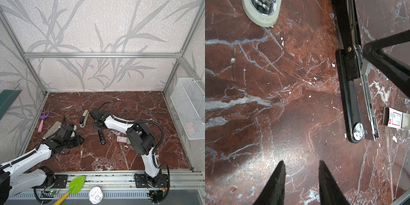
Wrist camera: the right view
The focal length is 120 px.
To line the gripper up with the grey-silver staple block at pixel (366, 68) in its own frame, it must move 54mm up.
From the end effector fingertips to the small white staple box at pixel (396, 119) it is 285mm.
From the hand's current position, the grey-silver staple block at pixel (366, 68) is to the right.
